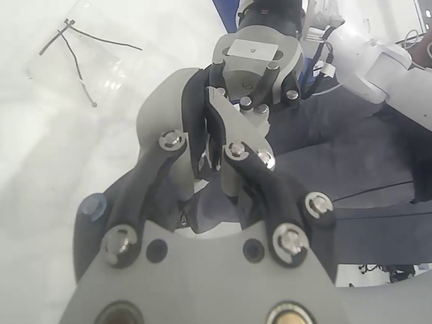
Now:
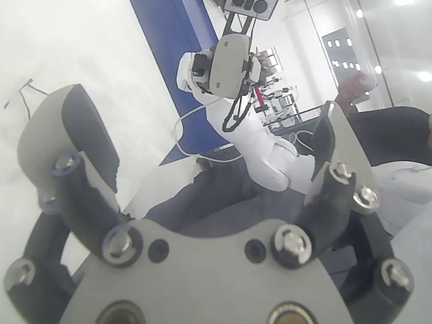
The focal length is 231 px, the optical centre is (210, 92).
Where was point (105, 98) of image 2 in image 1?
[156, 37]
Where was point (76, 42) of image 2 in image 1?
out of view
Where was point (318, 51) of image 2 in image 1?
out of view
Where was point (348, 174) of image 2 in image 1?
on the gripper
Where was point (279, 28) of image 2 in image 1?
out of view
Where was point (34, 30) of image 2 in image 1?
out of view
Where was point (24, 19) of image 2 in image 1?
out of view
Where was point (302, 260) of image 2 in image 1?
on the gripper
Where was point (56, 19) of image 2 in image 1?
out of view
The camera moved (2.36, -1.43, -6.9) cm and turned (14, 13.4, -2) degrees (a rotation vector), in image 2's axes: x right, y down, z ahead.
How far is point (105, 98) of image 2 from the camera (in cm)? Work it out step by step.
Match in image 1: (156, 37)
Lens distortion: small
Without the rotation = (156, 37) rotated by (-14, -13.4, 2) degrees = (98, 90)
Disparity in y = 90 - 98 = -8 px, too small to triangulate
Estimated depth ≈ 45.0 cm
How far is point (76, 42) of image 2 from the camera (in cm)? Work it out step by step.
Match in image 1: out of view, so can't triangulate
Estimated depth ≈ 42.9 cm
